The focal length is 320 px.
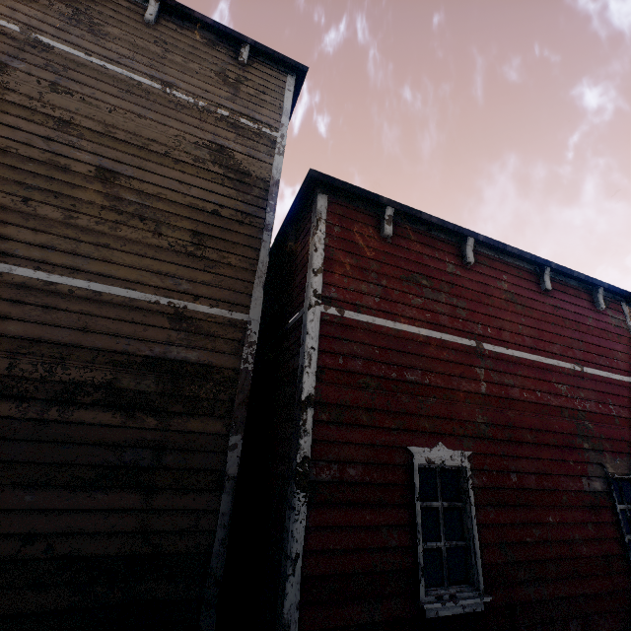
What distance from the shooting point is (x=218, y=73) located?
6.34 metres

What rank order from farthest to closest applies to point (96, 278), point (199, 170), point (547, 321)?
1. point (547, 321)
2. point (199, 170)
3. point (96, 278)

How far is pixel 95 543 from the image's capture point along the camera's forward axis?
10.9 ft

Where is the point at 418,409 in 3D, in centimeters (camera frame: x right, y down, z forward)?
(142, 130, 435)

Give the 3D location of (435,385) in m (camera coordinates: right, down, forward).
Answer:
(1.75, 1.01, 4.61)

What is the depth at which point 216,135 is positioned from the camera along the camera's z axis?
5.79 m

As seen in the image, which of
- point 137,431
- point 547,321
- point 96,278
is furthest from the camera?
point 547,321

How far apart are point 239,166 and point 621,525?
8.77 metres

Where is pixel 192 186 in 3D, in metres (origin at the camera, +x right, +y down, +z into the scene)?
(-2.04, -2.14, 5.24)

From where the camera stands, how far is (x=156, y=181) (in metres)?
5.00

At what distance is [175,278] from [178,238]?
676 millimetres

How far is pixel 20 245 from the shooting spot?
400 centimetres

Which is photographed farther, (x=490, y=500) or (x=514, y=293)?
(x=514, y=293)

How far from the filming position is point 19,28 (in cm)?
499

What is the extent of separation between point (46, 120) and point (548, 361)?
29.9 ft

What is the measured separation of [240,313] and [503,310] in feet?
15.5

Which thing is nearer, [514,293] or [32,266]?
[32,266]

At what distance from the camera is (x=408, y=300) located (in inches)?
196

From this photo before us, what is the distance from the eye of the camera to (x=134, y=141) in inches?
201

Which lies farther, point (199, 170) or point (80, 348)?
point (199, 170)

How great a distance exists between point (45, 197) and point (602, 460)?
9636 mm

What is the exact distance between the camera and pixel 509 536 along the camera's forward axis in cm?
422

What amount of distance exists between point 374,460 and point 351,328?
1695 mm
